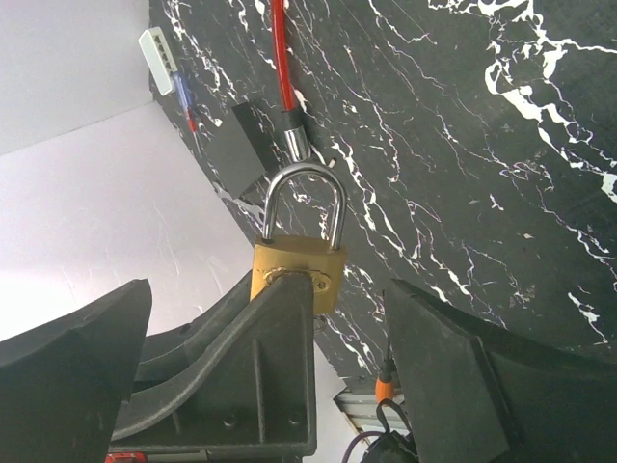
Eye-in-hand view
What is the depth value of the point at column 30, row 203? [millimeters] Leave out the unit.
750

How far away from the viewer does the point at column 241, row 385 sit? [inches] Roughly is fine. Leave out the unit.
7

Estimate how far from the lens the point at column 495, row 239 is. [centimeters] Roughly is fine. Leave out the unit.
37

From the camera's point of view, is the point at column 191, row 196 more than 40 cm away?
Yes.

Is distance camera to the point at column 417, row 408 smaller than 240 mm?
Yes.

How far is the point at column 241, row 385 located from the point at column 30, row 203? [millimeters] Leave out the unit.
767

